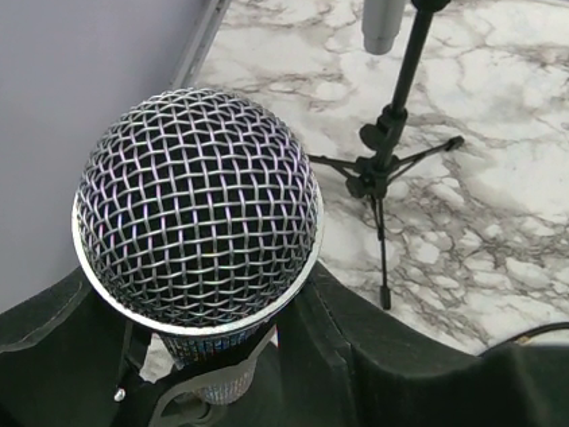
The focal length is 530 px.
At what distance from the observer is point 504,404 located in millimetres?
38

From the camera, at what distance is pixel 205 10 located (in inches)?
26.58

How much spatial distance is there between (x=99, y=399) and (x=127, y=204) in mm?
45

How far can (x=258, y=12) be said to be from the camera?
648mm

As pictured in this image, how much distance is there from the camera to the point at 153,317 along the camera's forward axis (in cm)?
9.9

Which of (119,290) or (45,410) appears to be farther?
(119,290)

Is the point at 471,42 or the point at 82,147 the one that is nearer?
the point at 82,147

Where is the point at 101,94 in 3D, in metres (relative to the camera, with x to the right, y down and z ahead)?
(-0.181, -0.117, 0.502)

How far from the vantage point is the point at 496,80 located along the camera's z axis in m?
0.601

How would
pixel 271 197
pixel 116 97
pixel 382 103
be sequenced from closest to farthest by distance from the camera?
pixel 271 197 → pixel 116 97 → pixel 382 103

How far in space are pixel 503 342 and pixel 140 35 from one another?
0.467m

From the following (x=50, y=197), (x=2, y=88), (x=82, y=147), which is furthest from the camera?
(x=82, y=147)

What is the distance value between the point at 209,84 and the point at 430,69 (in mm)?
253

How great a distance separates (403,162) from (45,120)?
0.325 meters

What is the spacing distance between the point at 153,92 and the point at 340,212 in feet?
0.863

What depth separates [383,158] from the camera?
459mm

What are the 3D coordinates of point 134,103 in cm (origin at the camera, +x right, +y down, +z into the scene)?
(-16.7, -12.3, 57.0)

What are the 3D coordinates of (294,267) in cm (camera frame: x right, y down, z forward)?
(0.2, 1.0, 10.5)

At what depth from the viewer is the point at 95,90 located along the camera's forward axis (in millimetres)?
486

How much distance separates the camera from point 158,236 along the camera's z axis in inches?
3.61

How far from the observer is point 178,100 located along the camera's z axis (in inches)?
3.99

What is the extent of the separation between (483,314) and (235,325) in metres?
0.451

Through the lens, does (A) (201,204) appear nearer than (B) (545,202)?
Yes
